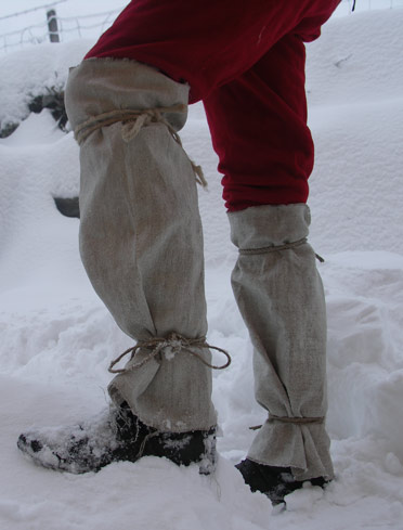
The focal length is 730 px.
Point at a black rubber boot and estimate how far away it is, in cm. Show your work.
Pixel: (115, 443)
Opposite edges: (17, 443), (215, 443)
Apparent span = 215 - 17 = 198 px
Real span: about 28.0 cm
Depth = focal length * real span / apparent span = 730 * 28.0 / 198 = 103.2 cm
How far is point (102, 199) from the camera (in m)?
1.024
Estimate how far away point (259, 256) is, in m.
1.345
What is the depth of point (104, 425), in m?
1.059
